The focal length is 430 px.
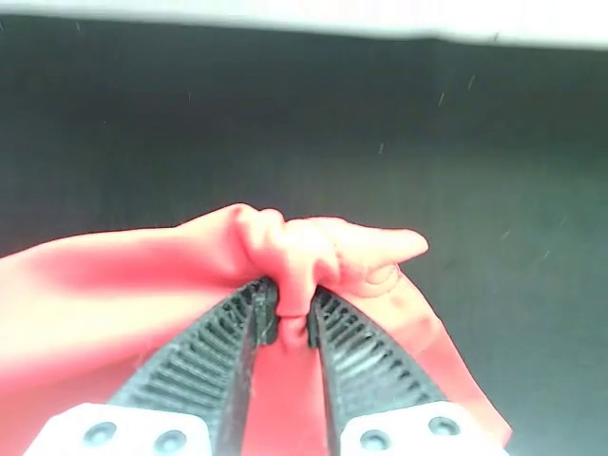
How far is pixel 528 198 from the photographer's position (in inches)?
12.13

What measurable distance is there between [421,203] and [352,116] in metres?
0.085

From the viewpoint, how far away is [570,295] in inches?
11.44

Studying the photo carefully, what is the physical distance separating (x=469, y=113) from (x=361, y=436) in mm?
302

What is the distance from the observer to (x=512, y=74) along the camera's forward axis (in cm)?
33.3

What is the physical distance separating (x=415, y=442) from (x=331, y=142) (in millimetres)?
270

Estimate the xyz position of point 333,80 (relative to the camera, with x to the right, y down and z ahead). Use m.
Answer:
(0.027, -0.111, 0.338)

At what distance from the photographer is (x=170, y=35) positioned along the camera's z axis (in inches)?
13.97

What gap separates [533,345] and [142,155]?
307mm

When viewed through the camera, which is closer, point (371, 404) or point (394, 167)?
point (371, 404)

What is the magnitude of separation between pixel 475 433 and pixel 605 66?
364mm

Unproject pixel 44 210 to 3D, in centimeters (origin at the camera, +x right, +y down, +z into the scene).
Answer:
(-18.9, -0.9, 32.2)

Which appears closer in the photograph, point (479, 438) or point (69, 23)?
point (479, 438)

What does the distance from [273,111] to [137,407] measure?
0.280 m

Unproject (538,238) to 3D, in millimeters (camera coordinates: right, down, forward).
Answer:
(166, 12, 301)

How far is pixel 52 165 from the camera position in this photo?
331 millimetres

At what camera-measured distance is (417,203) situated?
12.22 inches

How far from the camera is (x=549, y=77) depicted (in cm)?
33.1

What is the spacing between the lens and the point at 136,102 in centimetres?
34.1

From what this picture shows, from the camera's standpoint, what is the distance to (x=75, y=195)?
0.324 metres
